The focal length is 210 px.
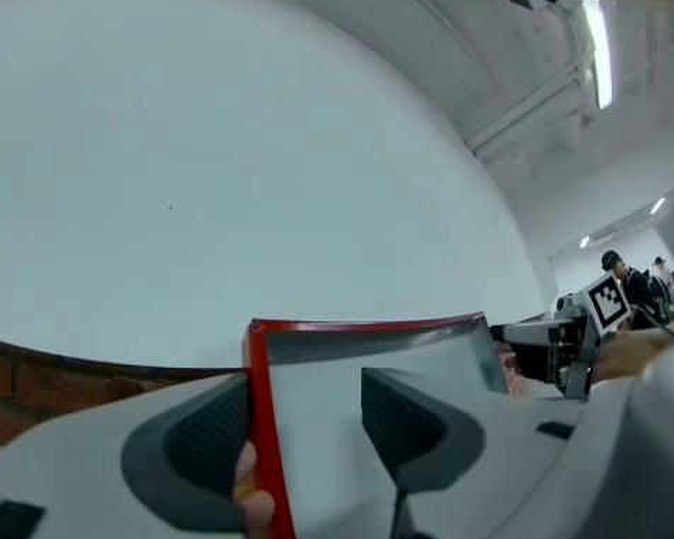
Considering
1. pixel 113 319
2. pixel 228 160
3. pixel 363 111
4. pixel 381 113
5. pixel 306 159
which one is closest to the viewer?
pixel 113 319

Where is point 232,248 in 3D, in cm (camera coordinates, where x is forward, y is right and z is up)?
(14.3, -7.6, 1.6)

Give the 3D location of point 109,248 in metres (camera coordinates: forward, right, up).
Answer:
(0.089, -0.140, 0.013)

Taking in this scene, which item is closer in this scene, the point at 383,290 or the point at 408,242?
the point at 383,290

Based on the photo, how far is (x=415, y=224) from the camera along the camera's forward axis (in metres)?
0.337

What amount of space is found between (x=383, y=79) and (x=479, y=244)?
745 mm

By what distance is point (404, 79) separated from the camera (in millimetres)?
1126

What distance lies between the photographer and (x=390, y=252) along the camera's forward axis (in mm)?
262

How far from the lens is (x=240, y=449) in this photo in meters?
0.085

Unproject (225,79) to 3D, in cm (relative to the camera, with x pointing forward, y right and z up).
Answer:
(19.4, -13.4, 24.6)

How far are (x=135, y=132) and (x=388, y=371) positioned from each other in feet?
0.847

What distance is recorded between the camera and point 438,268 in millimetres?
335

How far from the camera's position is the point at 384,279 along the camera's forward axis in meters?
0.238

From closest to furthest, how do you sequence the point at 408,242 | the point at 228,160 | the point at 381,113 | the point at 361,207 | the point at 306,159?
the point at 228,160
the point at 306,159
the point at 361,207
the point at 408,242
the point at 381,113

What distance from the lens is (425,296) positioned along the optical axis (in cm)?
28.3

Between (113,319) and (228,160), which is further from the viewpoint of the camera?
(228,160)

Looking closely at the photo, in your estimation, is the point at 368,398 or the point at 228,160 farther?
the point at 228,160

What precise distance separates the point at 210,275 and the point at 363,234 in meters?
0.168

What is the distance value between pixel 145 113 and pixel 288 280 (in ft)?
0.681

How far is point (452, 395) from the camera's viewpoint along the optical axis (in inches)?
3.01

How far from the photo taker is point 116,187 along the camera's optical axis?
3.84 inches

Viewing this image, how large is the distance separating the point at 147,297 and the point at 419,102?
4.703ft

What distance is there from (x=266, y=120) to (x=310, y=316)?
22.6 cm
